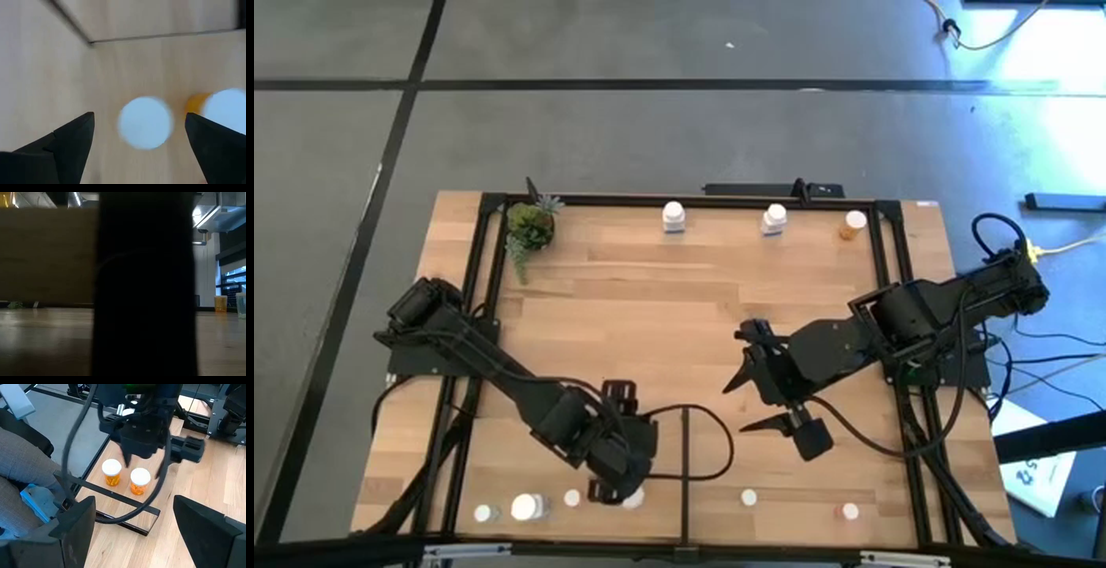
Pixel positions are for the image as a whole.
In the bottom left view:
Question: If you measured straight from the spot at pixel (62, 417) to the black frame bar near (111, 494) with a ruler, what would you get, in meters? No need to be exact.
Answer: 1.97

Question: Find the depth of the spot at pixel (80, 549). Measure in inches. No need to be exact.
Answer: 3

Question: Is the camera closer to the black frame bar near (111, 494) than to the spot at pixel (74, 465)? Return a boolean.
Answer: True

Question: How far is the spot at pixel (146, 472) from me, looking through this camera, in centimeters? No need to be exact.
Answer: 38

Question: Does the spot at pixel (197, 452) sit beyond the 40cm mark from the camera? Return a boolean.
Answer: False

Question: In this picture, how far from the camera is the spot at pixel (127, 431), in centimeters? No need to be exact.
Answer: 23

